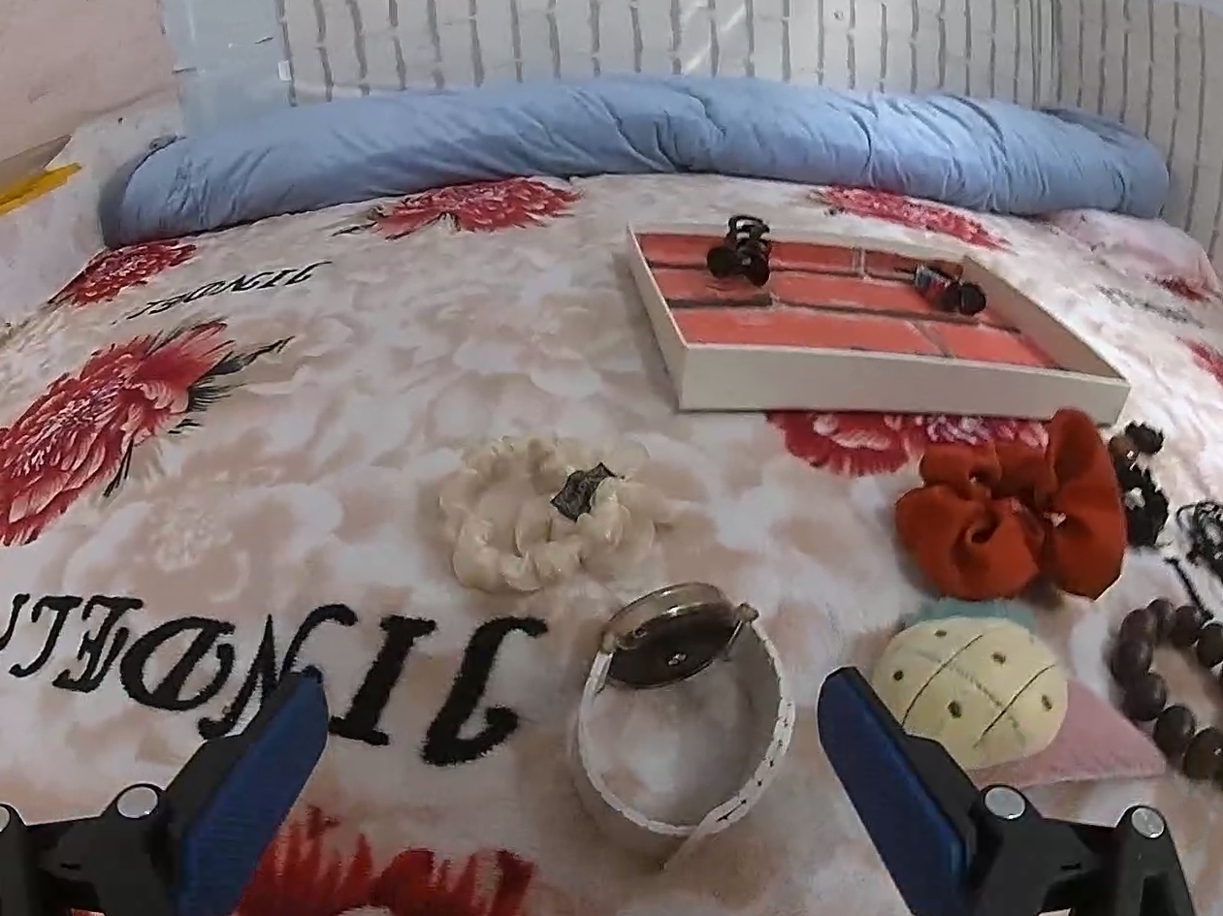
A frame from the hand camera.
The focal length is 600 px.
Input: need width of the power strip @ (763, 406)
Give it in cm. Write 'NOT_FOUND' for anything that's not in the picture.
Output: NOT_FOUND
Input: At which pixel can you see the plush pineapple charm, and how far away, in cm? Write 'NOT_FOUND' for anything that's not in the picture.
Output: (973, 693), 12.2 centimetres
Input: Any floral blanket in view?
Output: yes
